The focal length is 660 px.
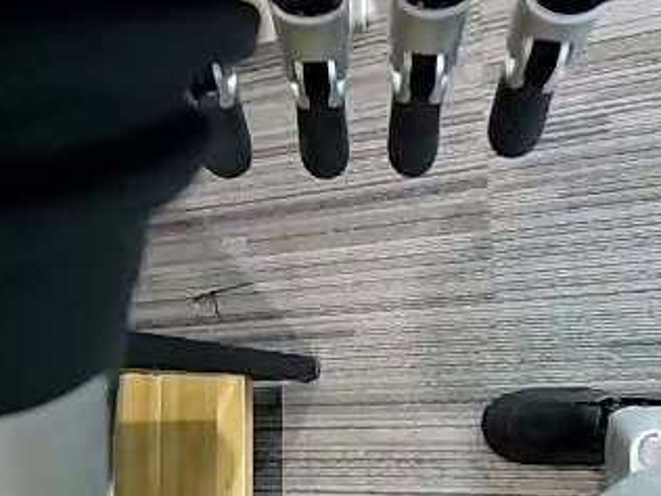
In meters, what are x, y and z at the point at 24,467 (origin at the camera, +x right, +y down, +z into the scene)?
(-0.029, 0.021, 0.059)

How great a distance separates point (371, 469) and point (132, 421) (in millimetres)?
228

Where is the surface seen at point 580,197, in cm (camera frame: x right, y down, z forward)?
(22.3, -4.3, 61.7)

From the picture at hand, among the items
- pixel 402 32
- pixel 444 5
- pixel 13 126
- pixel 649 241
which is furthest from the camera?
pixel 649 241

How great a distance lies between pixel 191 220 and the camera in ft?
2.449

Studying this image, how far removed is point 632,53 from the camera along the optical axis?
63.2 cm

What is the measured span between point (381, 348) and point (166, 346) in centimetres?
28.1

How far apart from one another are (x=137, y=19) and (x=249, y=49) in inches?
1.01

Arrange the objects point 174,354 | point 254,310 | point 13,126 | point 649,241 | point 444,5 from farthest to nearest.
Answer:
point 254,310 > point 649,241 > point 174,354 > point 444,5 > point 13,126

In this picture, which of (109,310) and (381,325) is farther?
(381,325)

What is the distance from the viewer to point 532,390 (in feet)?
1.929

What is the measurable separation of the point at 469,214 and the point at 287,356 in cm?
22.0

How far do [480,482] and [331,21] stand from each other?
0.540 metres

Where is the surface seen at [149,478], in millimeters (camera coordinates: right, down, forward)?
(-161, 204, 563)

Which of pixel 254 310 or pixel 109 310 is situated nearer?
pixel 109 310

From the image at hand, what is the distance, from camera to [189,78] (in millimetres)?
64

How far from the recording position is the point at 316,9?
4.72 inches

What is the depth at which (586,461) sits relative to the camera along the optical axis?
21.89 inches

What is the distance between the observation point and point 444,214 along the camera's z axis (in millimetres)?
652

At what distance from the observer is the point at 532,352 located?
59.8cm

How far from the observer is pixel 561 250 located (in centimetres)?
61.1

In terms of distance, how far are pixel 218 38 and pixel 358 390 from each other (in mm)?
600
